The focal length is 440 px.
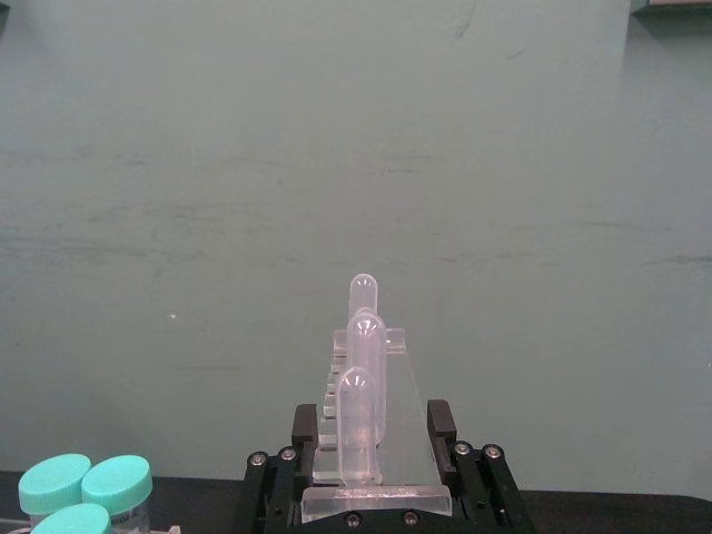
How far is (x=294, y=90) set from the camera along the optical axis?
0.569 metres

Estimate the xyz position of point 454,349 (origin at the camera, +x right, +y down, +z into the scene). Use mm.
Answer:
(149, 122, 651)

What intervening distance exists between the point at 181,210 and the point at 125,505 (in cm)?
45.7

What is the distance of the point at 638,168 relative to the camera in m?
0.583

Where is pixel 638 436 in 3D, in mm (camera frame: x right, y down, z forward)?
(444, 264, 679)

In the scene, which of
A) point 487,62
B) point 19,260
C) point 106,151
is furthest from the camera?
point 19,260

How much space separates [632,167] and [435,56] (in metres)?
0.302

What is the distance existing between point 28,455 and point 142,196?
50.9cm

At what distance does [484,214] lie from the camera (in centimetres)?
59.1

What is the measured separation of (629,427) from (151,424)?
29.97 inches

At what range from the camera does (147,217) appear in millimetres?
624

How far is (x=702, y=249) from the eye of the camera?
0.607 metres

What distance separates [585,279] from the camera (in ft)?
1.993

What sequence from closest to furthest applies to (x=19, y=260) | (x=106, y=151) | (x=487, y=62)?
(x=487, y=62) → (x=106, y=151) → (x=19, y=260)

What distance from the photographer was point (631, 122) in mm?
570

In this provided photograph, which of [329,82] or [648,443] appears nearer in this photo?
[329,82]

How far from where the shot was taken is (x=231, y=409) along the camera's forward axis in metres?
0.704

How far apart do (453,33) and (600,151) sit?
248 millimetres

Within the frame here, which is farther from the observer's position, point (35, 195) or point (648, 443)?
point (648, 443)

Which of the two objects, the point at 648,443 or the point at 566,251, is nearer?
the point at 566,251

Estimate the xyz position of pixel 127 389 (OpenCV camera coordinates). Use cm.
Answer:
(-36.4, 19.6, 70.0)

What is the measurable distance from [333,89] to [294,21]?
0.312ft

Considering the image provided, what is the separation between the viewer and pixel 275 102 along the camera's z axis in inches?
22.53
